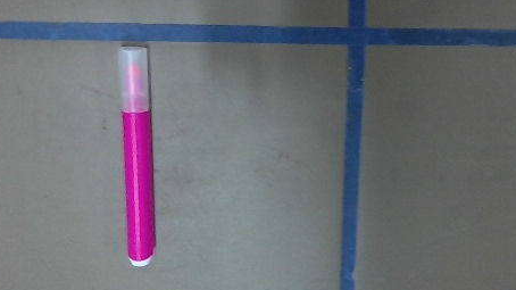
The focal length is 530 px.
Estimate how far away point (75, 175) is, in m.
0.317
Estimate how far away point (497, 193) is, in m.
0.342
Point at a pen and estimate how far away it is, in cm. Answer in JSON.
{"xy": [131, 56], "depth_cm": 29.3}
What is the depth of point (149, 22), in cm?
29.6
